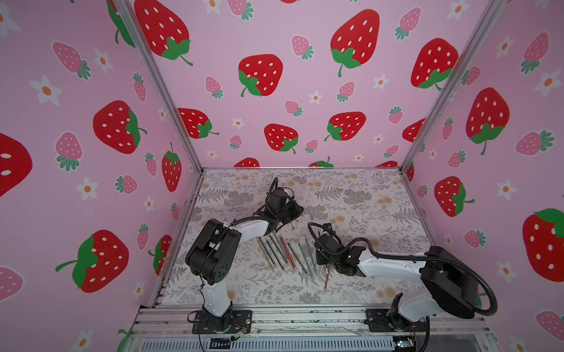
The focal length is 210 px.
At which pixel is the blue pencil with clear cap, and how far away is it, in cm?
(285, 255), 91.2 cm
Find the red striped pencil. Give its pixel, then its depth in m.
(293, 262), 0.889 m
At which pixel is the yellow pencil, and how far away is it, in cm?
(260, 243), 94.7 cm
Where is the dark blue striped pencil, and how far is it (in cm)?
(266, 240), 96.2 cm
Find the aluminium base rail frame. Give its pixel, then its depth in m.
(157, 328), 0.752 m
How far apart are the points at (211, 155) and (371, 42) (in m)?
0.915
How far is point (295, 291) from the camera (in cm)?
82.6
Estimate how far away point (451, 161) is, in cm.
91.1
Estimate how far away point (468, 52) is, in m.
0.793
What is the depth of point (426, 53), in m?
0.821
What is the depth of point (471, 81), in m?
0.816
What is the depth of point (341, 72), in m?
0.872
